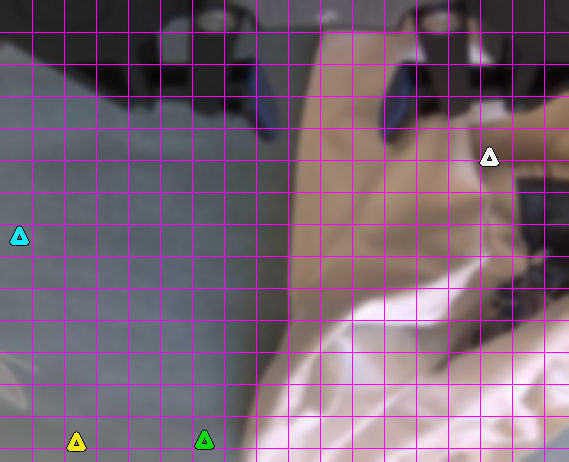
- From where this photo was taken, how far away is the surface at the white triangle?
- Approximately 19.5 cm.
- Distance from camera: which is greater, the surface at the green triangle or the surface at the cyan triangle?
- The surface at the green triangle.
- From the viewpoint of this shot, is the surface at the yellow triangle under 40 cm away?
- Yes.
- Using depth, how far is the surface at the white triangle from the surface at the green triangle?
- Approximately 28.3 cm.
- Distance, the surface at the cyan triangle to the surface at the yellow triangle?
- Approximately 17.9 cm.
